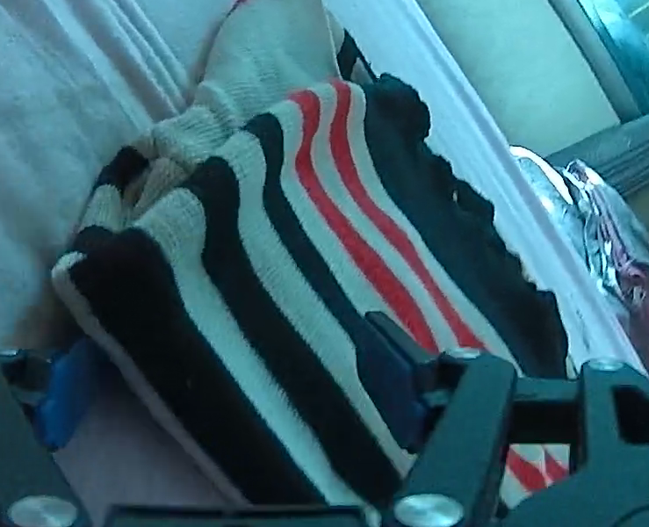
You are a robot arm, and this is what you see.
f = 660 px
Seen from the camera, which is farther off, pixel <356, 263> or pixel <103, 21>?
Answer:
pixel <356, 263>
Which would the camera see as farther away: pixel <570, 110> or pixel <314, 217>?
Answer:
pixel <570, 110>
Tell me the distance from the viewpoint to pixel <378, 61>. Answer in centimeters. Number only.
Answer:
39.6
